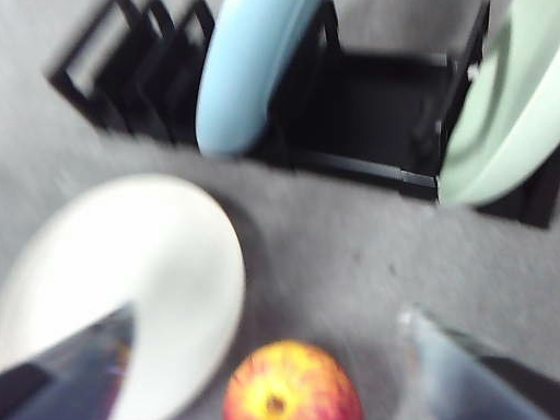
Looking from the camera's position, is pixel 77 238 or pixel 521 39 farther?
pixel 77 238

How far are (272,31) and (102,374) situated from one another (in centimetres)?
20.1

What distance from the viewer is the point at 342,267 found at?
334 millimetres

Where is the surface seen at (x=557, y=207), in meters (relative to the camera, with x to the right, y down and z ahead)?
(0.171, -0.002, 0.309)

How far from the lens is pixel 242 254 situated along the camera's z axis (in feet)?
1.196

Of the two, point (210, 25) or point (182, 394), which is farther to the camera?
point (210, 25)

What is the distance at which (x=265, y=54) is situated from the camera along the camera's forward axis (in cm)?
26.5

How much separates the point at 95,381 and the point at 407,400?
0.223 metres

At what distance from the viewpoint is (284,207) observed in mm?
373

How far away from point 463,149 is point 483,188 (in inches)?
4.16

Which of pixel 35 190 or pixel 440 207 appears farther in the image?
pixel 35 190

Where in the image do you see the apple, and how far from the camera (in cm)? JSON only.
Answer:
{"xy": [293, 400], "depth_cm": 24.0}

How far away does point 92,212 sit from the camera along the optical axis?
1.318 ft

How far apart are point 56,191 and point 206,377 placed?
25.6 cm

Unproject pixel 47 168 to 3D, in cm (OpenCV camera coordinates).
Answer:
(-22.6, -4.0, 47.9)

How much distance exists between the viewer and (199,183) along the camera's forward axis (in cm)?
41.1

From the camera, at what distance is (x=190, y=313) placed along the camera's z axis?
34.8cm

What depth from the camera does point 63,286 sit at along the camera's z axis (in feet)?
1.283
